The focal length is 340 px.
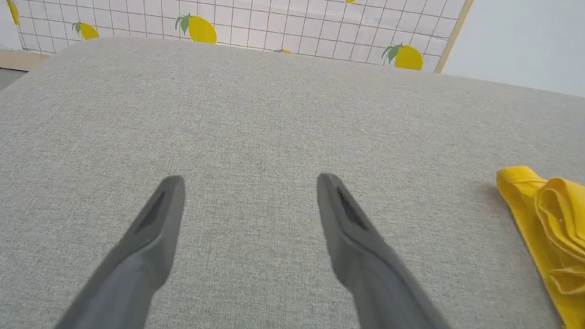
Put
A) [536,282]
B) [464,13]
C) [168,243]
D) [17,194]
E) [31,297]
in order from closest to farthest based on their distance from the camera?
1. [168,243]
2. [31,297]
3. [17,194]
4. [536,282]
5. [464,13]

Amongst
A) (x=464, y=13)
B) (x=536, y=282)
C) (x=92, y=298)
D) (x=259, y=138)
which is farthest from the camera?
(x=464, y=13)

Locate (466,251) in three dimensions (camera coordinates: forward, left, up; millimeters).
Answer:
(233, -109, -55)

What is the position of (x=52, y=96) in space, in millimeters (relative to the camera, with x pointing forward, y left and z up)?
(296, 234, 67)

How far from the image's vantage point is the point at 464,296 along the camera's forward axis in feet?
0.691

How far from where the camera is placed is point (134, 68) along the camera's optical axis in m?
0.359

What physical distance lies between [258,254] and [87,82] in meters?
0.267

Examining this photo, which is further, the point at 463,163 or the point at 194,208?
the point at 463,163

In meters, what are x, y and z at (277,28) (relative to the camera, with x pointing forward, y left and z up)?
(0.920, 0.041, 0.373)

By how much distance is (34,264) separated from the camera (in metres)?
0.171

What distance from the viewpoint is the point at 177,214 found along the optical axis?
0.093 m

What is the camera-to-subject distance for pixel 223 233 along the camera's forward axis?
0.689ft

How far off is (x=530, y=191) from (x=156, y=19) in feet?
3.048

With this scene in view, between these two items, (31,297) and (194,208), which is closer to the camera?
(31,297)

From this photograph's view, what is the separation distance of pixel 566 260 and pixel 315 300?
15.8 centimetres

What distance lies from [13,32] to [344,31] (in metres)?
0.971

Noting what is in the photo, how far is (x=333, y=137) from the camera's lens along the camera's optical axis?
11.79 inches

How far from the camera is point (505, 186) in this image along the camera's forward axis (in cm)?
26.6

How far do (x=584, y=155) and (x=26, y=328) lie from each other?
46.8 centimetres

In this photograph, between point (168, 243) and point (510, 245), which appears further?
point (510, 245)

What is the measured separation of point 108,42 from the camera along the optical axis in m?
0.429

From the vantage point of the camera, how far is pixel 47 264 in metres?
0.173

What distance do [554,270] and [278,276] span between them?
16.6cm
